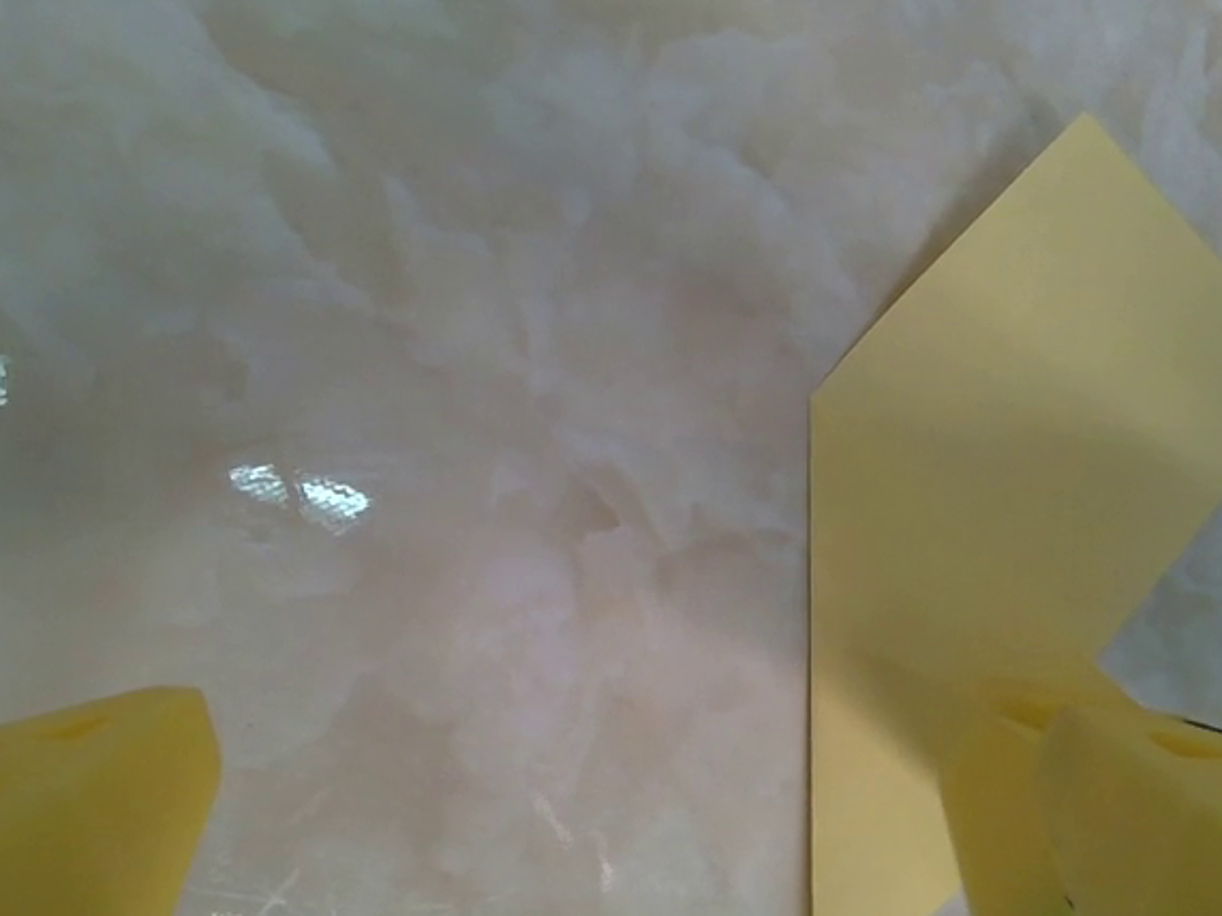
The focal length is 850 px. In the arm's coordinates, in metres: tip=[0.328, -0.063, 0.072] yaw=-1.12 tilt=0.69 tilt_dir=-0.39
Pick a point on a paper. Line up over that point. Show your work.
Paper: at (1021, 489)
Spot straight below the gripper: (440, 621)
Offset right in the image ≈ 0.152 m
Offset up in the image ≈ 0.019 m
Image right, in the arm's axes = (cos(yaw), sin(yaw)) = (cos(-1.12), sin(-1.12)) = (0.436, -0.900)
Image up, in the arm's axes = (-sin(yaw), cos(yaw)) = (0.900, 0.436)
Move = offset right * image right + offset up * image up = 0.152 * (0.436, -0.900) + 0.019 * (0.900, 0.436) = (0.083, -0.129) m
New position = tip + move = (0.328, -0.063) + (0.083, -0.129) = (0.411, -0.192) m
Distance to move = sqrt(0.083^2 + (-0.129)^2) = 0.153 m
Already lined up (within 0.02 m)? 0.153 >= 0.02, so no
